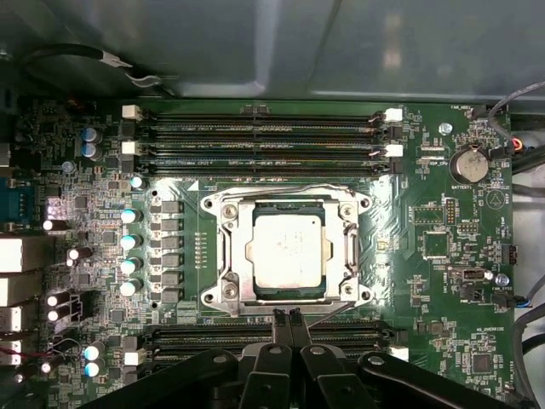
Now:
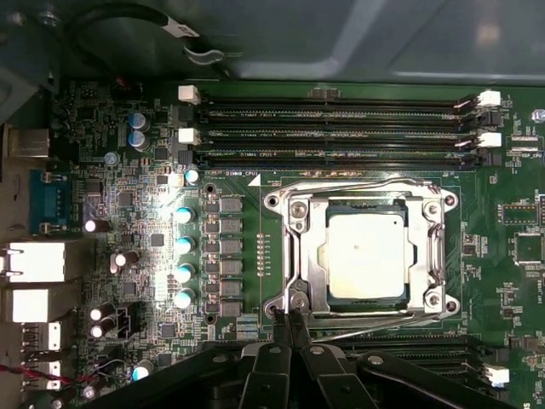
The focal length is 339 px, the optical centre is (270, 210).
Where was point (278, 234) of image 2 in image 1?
[213, 232]
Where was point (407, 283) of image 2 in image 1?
[324, 275]
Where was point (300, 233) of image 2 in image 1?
[231, 232]
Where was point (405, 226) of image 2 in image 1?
[323, 225]
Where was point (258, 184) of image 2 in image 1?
[196, 189]
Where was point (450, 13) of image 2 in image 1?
[332, 49]
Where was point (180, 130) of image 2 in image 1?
[123, 144]
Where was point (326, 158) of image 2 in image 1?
[255, 166]
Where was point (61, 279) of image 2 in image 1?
[19, 269]
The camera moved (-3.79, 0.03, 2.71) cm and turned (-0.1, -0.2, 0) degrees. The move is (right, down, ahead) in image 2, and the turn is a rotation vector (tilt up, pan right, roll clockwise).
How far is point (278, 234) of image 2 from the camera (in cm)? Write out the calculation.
Match in image 1: (213, 232)
Lens distortion: small
With the camera's turn undone = (213, 232) rotated by (0.1, 0.2, 0) degrees = (214, 231)
Shift in x = 214 − 278 = -64 px
Pixels from centre = 214 − 270 = -56 px
Depth = (focal length × move right − pixels from centre × move ahead) / shift = (339 × (-3.79) − (-56) × 2.71) / (-64) = (-1284.81 − (-151.76)) / (-64) = -1133.05 / (-64) = 17.7 cm
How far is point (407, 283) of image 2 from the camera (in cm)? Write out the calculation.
Match in image 1: (324, 275)
Lens distortion: small
With the camera's turn undone = (324, 275) rotated by (0.1, 0.2, 0) degrees = (325, 274)
Shift in x = 325 − 407 = -82 px
Pixels from centre = 325 − 270 = 55 px
Depth = (focal length × move right − pixels from centre × move ahead) / shift = (339 × (-3.79) − 55 × 2.71) / (-82) = (-1284.81 − 149.05) / (-82) = -1433.86 / (-82) = 17.5 cm
